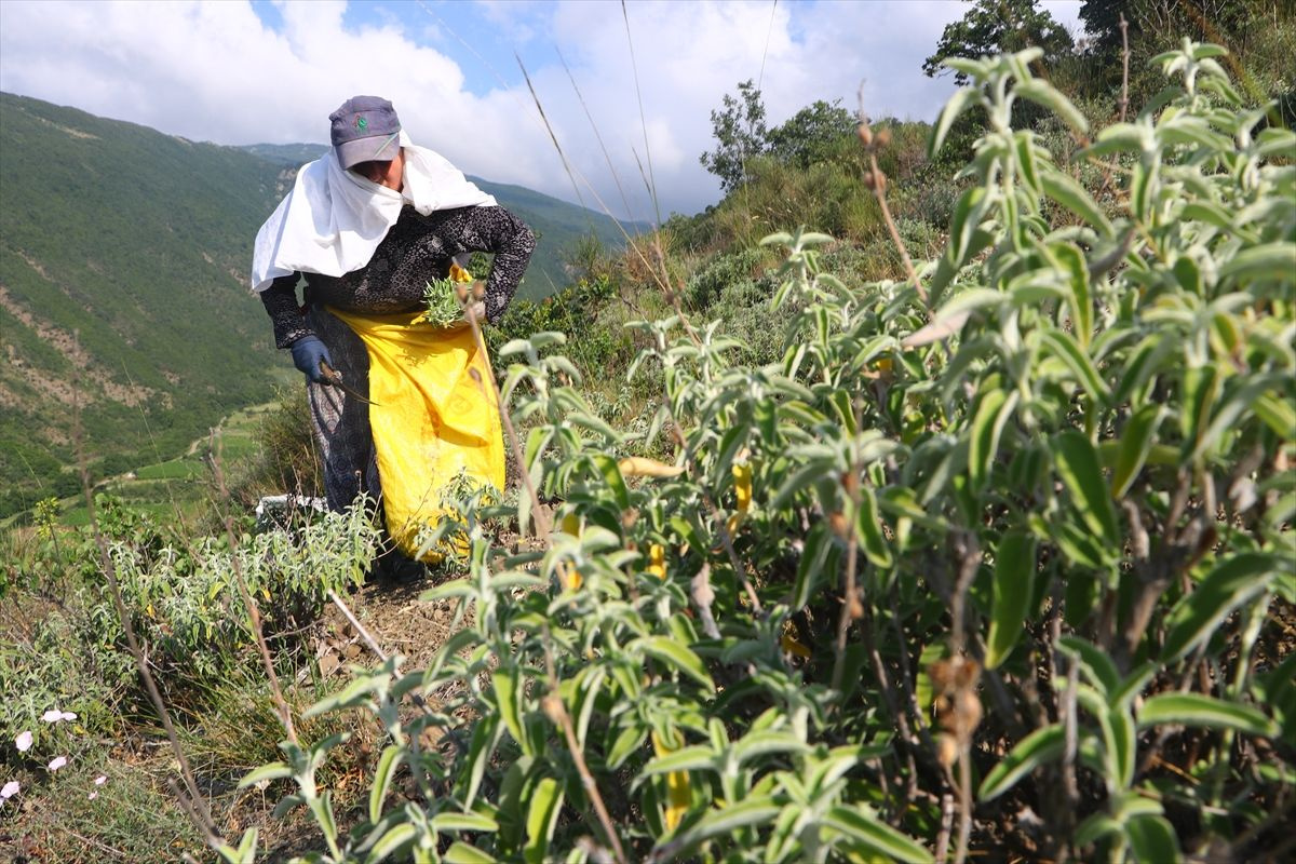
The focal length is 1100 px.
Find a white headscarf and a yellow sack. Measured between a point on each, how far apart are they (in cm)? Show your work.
White headscarf: at (350, 215), depth ≈ 351.3 cm
Yellow sack: at (428, 417), depth ≈ 360.9 cm
Difference across the image ≈ 68.5 cm
Depth difference = 360.9 - 351.3 = 9.6 cm
Total distance = sqrt(difference across the image^2 + depth difference^2) = sqrt(68.5^2 + 9.6^2) = 69.2 cm
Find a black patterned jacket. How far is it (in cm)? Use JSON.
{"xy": [410, 268], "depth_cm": 357.8}
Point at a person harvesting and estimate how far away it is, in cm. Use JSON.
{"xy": [380, 313], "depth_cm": 367.0}
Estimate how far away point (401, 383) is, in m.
3.59
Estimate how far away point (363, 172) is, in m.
3.47
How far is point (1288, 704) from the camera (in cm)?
149.0
